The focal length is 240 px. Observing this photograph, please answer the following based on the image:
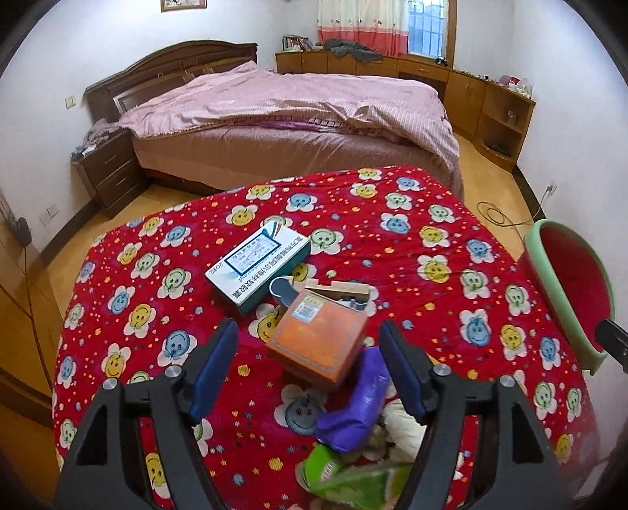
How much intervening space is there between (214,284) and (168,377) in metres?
0.127

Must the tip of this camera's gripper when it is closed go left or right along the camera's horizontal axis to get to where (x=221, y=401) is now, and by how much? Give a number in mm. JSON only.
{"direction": "left", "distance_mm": 64}

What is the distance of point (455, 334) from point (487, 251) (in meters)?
0.124

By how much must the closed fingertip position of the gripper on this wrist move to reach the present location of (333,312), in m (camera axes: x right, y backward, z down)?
(0.013, -0.002, -0.005)

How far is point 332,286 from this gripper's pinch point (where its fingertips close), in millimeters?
70

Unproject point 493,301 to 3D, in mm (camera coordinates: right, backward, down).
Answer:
(179, -185, 42)

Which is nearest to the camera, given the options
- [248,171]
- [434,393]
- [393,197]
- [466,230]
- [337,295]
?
[434,393]

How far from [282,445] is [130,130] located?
6.002 ft

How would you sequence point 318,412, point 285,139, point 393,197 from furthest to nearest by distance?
point 285,139, point 393,197, point 318,412

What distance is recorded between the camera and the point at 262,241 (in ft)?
0.715

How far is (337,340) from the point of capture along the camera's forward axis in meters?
0.121

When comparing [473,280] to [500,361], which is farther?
[473,280]

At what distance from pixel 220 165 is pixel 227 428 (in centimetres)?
109.9

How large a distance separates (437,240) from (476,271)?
57mm

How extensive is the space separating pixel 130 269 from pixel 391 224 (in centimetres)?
31.0

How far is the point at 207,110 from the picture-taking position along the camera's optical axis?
3.261ft

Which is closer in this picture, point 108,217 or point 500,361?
point 500,361

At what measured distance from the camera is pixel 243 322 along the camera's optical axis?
0.614ft

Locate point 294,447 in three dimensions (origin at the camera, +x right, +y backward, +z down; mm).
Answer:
(-11, -122, 122)

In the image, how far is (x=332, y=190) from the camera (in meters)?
0.308

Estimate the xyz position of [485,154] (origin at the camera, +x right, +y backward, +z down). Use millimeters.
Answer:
(1755, -1785, -1056)

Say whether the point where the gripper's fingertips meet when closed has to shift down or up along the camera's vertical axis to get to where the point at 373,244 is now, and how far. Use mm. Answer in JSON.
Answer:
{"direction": "up", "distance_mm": 50}

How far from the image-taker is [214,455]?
114 mm

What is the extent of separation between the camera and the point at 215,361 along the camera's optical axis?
83mm

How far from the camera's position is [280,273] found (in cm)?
20.3

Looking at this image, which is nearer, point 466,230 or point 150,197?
point 466,230

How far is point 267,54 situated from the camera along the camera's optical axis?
7.641 ft
